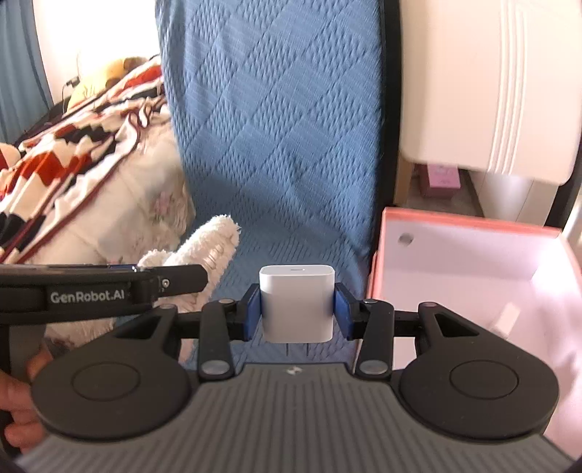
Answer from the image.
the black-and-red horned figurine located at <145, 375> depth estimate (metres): black-and-red horned figurine not visible
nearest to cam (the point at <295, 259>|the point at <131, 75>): point at <295, 259>
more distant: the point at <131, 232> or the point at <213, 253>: point at <131, 232>
